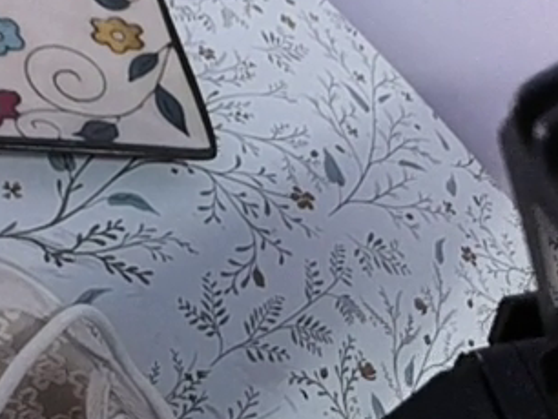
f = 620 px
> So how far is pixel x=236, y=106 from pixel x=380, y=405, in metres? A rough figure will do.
0.21 metres
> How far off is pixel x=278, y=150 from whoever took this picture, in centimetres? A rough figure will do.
40 centimetres
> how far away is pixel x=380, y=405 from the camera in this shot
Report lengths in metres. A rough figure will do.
0.32 metres
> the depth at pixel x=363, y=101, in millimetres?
516 millimetres
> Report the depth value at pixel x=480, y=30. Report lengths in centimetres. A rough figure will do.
58 centimetres
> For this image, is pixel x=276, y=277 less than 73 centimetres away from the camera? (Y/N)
Y
